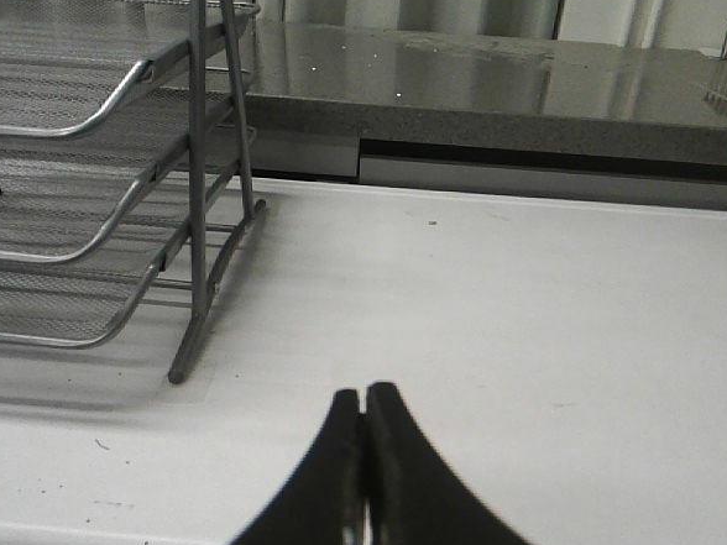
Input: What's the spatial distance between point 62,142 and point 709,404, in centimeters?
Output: Best guess: 41.1 centimeters.
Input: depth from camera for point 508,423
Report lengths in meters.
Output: The depth is 0.372 meters.
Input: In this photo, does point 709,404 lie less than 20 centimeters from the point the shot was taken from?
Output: no
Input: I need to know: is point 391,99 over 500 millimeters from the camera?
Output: yes
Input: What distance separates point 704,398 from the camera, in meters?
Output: 0.404 meters from the camera.
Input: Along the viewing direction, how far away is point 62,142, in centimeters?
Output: Maybe 29.8 centimeters.
